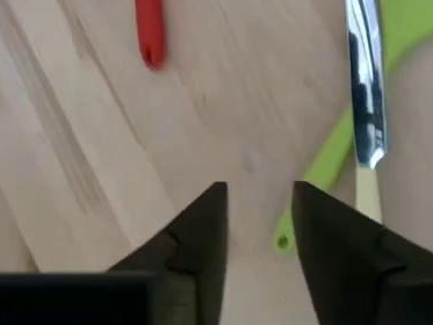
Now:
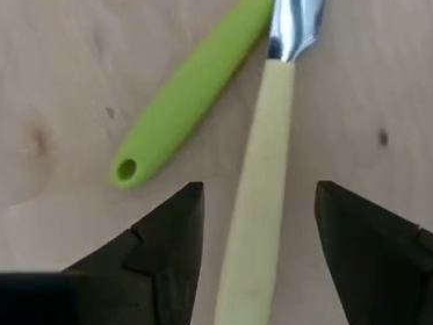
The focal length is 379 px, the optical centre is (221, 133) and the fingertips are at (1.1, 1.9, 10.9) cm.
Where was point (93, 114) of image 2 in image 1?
[256, 210]
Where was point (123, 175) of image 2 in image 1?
[281, 245]
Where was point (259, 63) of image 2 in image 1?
[352, 170]
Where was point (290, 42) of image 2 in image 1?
[370, 154]
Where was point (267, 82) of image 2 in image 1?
[359, 183]
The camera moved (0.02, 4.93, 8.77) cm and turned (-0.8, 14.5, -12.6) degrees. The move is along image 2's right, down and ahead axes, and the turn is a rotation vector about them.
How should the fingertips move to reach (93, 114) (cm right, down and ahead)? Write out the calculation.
Same point in image 1: (256, 210)
Lens distortion: small
Without the rotation = (256, 210) rotated by (0.8, -14.5, 12.6) degrees = (143, 201)
Disparity in y = 201 - 114 = 87 px
Pixels from centre = 201 - 133 = 68 px
Depth = (focal length * move down - pixels from centre * move ahead) / disparity = (379 * 4.93 - 68 * 8.77) / 87 = (1868.47 - 596.36) / 87 = 1272.11 / 87 = 14.6 cm
Right of the camera = (x - centre x) * depth / focal length = (93 - 221) * 14.6 / 379 = -4.9 cm
Down from the camera = (y - centre y) * depth / focal length = (114 - 133) * 14.6 / 379 = -0.7 cm
Offset = (right, down, depth) - fingertips = (-4.9, -0.7, 14.6) - (1.1, 1.9, 10.9) = (-6.0, -2.6, 3.7) cm
Between the fingers? no
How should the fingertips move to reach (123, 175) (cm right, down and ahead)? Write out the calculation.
Same point in image 1: (281, 245)
Lens distortion: small
Without the rotation = (281, 245) rotated by (0.8, -14.5, 12.6) degrees = (160, 239)
Disparity in y = 239 - 175 = 64 px
Pixels from centre = 239 - 133 = 106 px
Depth = (focal length * move down - pixels from centre * move ahead) / disparity = (379 * 4.93 - 106 * 8.77) / 64 = (1868.47 - 929.62) / 64 = 938.85 / 64 = 14.7 cm
Right of the camera = (x - centre x) * depth / focal length = (123 - 221) * 14.7 / 379 = -3.8 cm
Down from the camera = (y - centre y) * depth / focal length = (175 - 133) * 14.7 / 379 = 1.6 cm
Offset = (right, down, depth) - fingertips = (-3.8, 1.6, 14.7) - (1.1, 1.9, 10.9) = (-4.9, -0.3, 3.8) cm
Between the fingers? no
